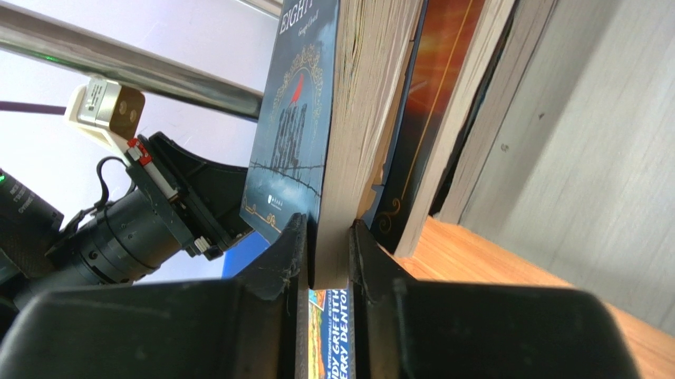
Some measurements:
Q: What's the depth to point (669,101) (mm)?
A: Its depth is about 116 mm.
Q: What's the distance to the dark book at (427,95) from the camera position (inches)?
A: The dark book at (427,95) sits about 5.7 in away.
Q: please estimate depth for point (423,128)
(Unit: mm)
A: 143 mm or so.
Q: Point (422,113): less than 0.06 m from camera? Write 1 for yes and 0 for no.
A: 0
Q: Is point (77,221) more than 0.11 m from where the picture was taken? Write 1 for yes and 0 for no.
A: 1
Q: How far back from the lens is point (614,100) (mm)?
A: Roughly 129 mm from the viewpoint.
